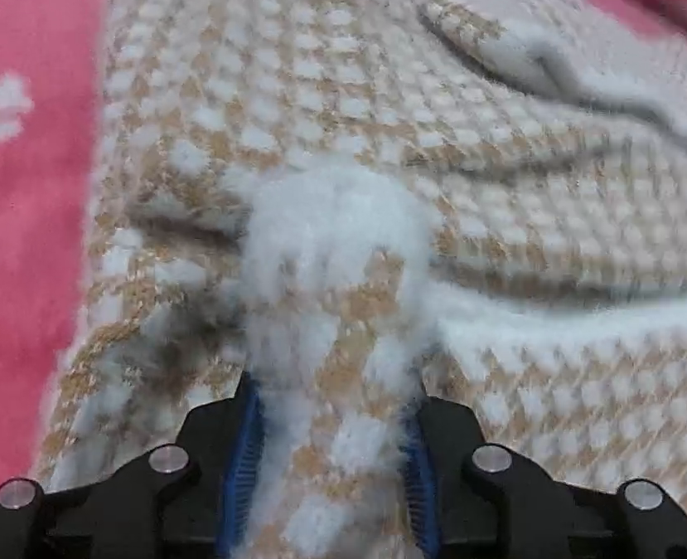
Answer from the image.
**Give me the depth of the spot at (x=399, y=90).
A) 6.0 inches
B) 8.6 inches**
A

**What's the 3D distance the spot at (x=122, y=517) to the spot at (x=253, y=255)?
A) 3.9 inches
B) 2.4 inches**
B

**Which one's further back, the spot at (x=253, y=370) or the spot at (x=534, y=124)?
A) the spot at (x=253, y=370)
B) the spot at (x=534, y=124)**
B

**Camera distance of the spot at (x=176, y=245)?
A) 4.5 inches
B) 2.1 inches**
A

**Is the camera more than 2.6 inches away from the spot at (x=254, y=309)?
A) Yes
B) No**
A

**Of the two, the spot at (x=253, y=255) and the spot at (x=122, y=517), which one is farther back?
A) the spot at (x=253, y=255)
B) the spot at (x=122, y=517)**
A

